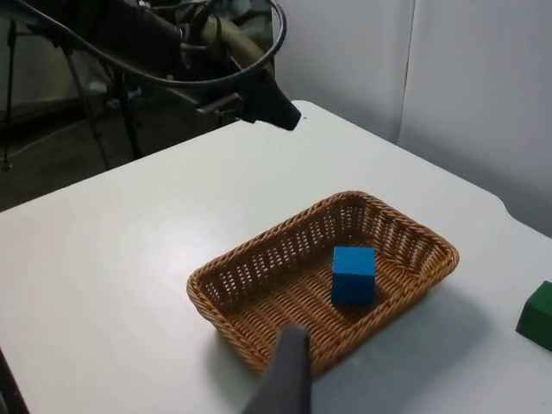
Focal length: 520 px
For the wicker basket versus the green cube located at [536, 319], closer to the camera is the green cube.
The real-world width of the blue cube located at [354, 272] is close to five centimetres.
The longest side of the blue cube located at [354, 272] is approximately seven centimetres.
Relative to the camera, the blue cube located at [354, 272] sits at a depth of sixty-two centimetres.
